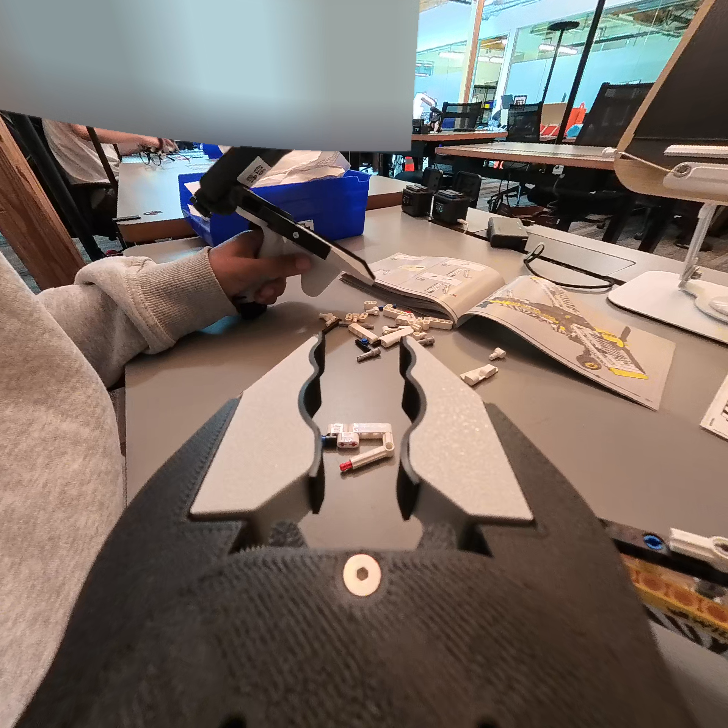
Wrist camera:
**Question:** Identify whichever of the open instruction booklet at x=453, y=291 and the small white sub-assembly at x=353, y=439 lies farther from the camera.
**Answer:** the open instruction booklet

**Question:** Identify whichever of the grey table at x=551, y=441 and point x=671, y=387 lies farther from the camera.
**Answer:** point x=671, y=387

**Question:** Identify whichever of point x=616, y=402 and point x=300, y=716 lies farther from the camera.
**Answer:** point x=616, y=402

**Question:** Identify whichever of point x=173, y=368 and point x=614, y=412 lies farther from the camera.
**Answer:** point x=173, y=368

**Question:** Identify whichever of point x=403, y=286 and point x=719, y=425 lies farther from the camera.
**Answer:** point x=403, y=286

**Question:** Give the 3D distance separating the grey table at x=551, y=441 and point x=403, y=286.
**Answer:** 23.3 centimetres

